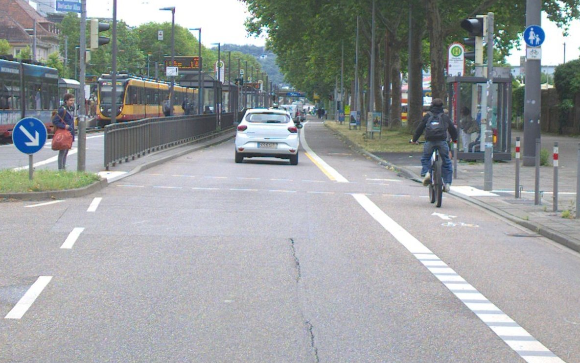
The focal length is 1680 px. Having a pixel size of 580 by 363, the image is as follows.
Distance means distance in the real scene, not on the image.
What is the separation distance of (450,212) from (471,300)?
12.0m

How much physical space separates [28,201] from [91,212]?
195cm

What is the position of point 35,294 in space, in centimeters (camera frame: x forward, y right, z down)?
(1414, -214, 95)

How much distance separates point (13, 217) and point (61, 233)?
2.64 meters

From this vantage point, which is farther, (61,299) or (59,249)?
(59,249)

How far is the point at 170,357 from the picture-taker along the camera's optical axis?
10769 millimetres

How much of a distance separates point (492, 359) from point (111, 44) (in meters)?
22.8

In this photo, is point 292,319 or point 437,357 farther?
point 292,319

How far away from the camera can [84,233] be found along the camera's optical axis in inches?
802

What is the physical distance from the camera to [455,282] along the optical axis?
53.0 feet

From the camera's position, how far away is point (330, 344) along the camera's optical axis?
11.6 meters

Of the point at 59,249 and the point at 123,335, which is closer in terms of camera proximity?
the point at 123,335

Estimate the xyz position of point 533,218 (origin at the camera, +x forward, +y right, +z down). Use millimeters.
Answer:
(25307, 3657, 556)

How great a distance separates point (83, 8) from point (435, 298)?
19200 millimetres

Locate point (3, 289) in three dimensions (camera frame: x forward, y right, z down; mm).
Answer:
(14421, -2463, 924)

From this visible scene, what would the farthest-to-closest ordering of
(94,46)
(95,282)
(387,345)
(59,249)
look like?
1. (94,46)
2. (59,249)
3. (95,282)
4. (387,345)

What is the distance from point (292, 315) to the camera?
13250 millimetres

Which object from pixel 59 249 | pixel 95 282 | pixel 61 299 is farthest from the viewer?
pixel 59 249

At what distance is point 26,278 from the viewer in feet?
50.3

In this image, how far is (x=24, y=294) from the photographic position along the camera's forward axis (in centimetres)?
1417

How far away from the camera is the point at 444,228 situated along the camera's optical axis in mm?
23189

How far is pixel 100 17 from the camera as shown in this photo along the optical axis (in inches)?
1308

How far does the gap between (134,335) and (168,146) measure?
117ft
